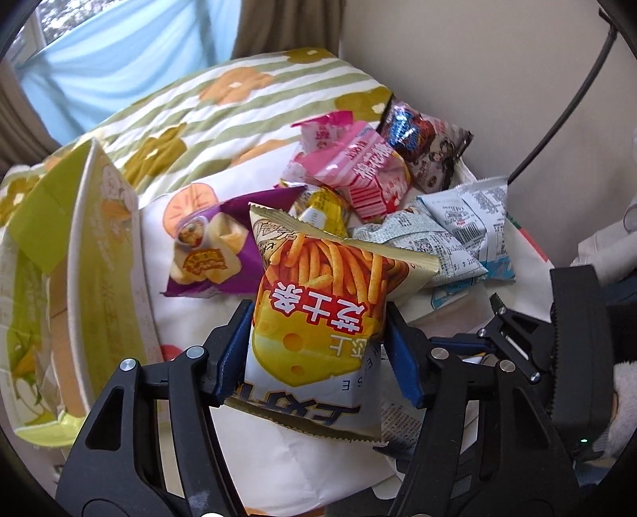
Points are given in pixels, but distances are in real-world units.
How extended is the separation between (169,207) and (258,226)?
0.806 ft

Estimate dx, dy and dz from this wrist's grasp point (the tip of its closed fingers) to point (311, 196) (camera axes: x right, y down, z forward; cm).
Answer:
(-0.6, -8.1, 10.2)

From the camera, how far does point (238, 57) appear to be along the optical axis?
37.38 inches

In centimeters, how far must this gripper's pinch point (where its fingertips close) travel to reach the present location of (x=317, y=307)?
4.7

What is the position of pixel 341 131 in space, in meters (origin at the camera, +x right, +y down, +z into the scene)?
(0.027, -0.132, 0.267)

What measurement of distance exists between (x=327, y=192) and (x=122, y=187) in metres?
0.255

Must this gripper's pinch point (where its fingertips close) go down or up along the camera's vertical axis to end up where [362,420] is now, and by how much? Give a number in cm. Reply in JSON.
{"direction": "down", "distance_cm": 3.7}

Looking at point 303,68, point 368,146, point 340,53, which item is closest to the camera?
point 368,146

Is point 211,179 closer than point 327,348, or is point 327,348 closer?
point 327,348

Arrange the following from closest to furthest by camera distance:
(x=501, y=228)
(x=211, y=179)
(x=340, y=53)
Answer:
(x=501, y=228)
(x=211, y=179)
(x=340, y=53)

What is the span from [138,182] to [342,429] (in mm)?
753

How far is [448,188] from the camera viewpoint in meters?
0.291

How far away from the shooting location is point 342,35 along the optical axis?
3.043 ft

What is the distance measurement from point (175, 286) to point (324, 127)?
0.227 metres

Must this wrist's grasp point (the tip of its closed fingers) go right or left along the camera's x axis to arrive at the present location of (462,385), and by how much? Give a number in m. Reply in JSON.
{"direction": "right", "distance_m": 0.043}

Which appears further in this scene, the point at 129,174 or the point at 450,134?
the point at 129,174

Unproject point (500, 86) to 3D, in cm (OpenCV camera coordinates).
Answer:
(53.1, -45.9, 44.9)

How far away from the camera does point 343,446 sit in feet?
0.538

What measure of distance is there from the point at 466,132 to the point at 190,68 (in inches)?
53.48

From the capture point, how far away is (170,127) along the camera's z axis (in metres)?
0.670

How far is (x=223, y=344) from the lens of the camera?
0.078 m

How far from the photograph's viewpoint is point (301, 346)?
8.0cm

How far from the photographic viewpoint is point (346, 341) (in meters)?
0.081

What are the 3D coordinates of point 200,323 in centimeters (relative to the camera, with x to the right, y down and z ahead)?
(-11.9, 8.0, 21.7)

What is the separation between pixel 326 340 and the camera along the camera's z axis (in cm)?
8.1

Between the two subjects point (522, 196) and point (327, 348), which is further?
point (522, 196)

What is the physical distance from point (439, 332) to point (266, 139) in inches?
24.49
